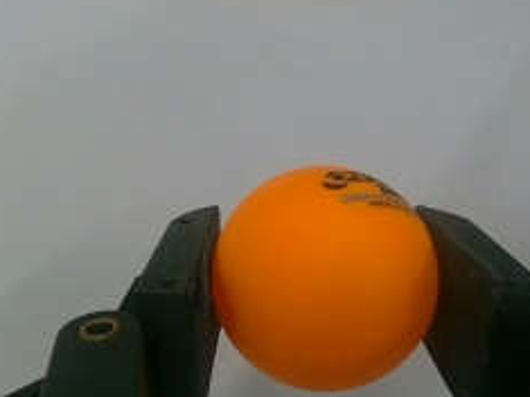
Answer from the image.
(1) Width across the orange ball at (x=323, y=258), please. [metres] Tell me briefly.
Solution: A grasp on the orange ball at (x=323, y=258) requires a jaw opening of about 0.039 metres.
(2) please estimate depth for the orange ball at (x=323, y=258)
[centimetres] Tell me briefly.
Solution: From where the picture was taken, the orange ball at (x=323, y=258) is about 7.8 centimetres away.
